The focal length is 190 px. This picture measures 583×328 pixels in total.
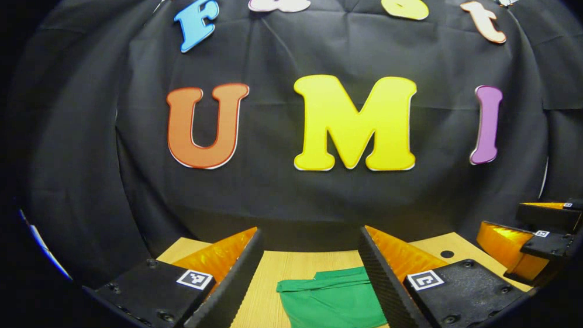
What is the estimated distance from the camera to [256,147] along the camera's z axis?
0.44 m

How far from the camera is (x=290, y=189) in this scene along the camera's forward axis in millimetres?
456

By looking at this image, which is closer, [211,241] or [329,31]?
[329,31]

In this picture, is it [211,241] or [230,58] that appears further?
[211,241]

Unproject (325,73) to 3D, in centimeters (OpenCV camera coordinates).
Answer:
(7.6, -24.7, 39.5)

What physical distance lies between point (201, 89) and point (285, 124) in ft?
0.86

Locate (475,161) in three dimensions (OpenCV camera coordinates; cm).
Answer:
(58.0, 0.0, 38.2)

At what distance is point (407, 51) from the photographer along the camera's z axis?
0.35 m

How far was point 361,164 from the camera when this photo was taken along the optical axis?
43.1 centimetres

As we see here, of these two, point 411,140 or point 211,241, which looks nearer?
point 411,140

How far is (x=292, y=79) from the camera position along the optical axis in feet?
1.33

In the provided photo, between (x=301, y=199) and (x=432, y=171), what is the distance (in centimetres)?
37.9

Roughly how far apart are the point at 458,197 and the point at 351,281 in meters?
0.45

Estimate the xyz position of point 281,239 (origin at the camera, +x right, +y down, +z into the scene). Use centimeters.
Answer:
(-3.4, 24.4, 49.6)

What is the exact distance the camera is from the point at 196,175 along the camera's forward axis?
469 mm

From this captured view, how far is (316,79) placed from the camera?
15.74 inches

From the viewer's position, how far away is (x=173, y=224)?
0.52m

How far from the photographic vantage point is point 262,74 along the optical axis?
410 millimetres

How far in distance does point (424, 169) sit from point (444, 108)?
0.21 metres

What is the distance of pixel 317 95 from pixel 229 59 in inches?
10.45

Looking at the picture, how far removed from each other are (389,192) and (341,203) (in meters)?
0.13
